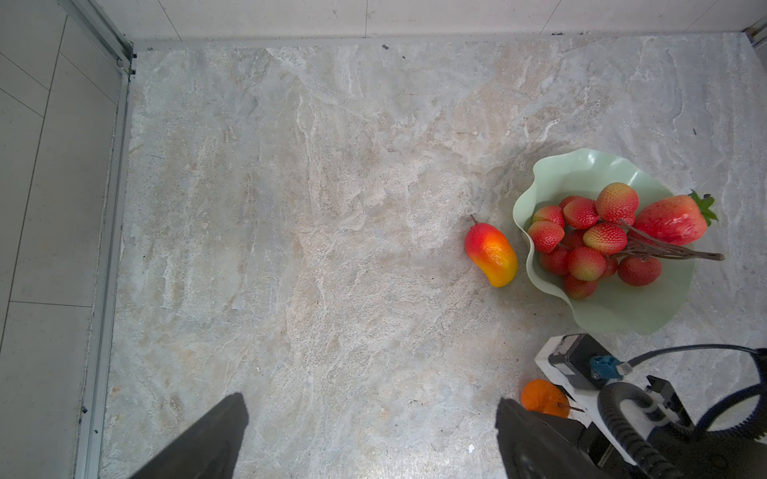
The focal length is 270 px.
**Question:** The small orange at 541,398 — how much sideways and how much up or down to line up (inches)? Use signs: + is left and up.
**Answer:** [-7.7, -8.3]

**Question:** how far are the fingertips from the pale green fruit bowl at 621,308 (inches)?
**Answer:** 16.6

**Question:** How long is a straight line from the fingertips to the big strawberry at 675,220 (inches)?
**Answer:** 17.5

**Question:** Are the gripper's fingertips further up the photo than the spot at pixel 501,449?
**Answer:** yes

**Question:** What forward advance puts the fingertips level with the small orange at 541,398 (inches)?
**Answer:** 5.7

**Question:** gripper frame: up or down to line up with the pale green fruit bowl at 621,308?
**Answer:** down

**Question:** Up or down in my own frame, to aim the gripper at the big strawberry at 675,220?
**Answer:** down

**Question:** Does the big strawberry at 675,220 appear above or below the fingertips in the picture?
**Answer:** above

